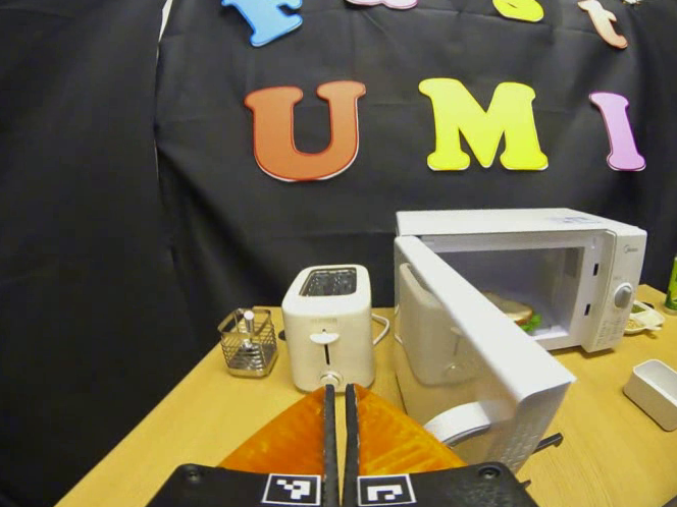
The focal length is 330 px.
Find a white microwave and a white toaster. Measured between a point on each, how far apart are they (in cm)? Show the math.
White microwave: at (531, 271), depth ≈ 54.6 cm
White toaster: at (327, 327), depth ≈ 37.0 cm
Difference in the image plane ≈ 37.4 cm
Depth difference = 54.6 - 37.0 = 17.6 cm
Straight-line distance = √(difference in the image plane² + depth difference²) = √(37.4² + 17.6²) = 41.3 cm
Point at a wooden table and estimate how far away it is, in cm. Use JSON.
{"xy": [190, 434], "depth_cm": 31.4}
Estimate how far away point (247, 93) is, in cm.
70.5
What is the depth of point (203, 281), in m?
0.784
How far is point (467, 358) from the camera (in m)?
0.147
